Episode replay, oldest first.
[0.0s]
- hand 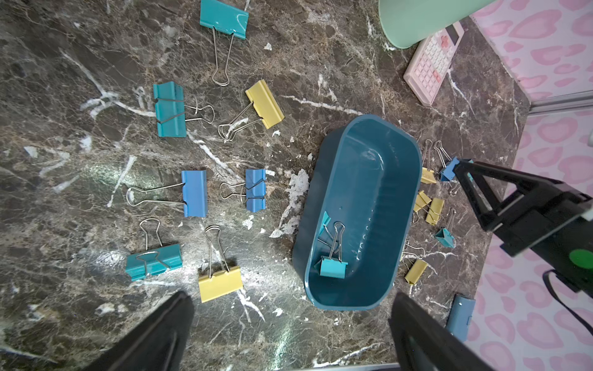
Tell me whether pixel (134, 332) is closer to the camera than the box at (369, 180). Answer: yep
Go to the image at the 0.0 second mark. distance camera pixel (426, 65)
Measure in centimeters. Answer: 37.1 centimetres
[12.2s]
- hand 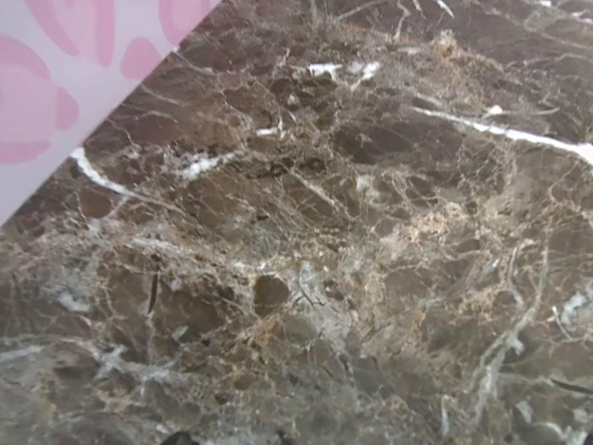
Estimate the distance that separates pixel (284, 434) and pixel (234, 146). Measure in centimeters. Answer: 13.5 centimetres
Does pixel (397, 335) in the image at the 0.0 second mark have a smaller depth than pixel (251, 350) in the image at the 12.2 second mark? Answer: yep
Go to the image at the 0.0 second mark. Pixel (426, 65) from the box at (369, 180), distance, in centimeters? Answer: 22.0 centimetres
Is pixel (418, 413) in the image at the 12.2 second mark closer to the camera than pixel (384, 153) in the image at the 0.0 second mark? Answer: yep
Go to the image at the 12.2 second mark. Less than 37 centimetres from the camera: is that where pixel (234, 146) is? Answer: yep
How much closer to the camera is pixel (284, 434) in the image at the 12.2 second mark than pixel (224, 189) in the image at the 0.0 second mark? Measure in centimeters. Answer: 12.2 centimetres
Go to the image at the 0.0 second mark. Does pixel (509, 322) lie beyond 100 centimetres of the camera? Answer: nope
